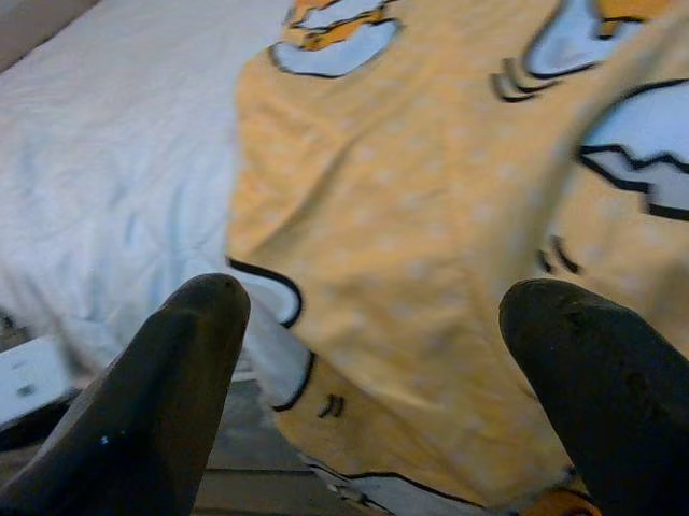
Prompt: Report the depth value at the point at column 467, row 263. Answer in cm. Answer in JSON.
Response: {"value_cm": 24.8}

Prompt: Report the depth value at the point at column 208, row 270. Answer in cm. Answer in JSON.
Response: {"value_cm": 34.7}

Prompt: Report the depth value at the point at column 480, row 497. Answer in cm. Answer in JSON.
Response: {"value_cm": 30.2}

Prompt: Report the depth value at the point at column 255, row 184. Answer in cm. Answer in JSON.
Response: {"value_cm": 33.9}

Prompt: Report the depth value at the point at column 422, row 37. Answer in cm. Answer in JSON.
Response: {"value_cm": 39.3}

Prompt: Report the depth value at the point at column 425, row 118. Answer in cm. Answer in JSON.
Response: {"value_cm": 30.5}

